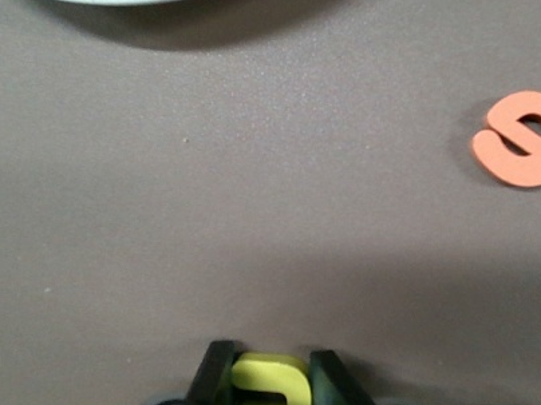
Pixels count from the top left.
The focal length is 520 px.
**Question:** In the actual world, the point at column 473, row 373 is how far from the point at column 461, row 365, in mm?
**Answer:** Going straight from the point at column 473, row 373 to the point at column 461, row 365 covers 4 mm.

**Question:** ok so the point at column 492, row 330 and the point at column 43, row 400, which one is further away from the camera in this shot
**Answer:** For the point at column 492, row 330 versus the point at column 43, row 400, the deeper object is the point at column 43, row 400.

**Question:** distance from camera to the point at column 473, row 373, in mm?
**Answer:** In camera coordinates, the point at column 473, row 373 has a depth of 146 mm.

